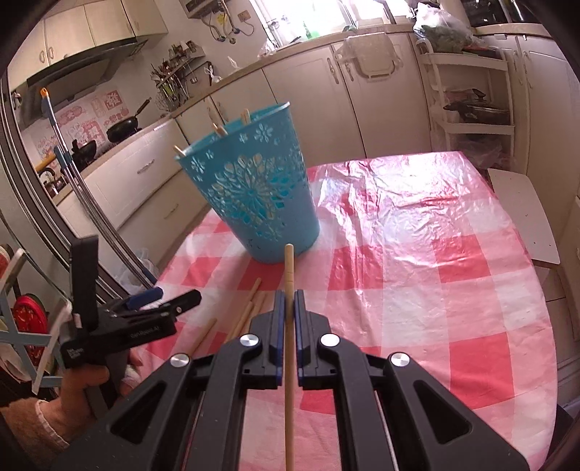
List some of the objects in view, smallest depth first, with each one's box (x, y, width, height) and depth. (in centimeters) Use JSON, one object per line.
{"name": "blue plastic basket", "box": [177, 103, 142, 160], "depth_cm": 18.9}
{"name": "black frying pan", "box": [107, 97, 45, 46], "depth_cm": 105.8}

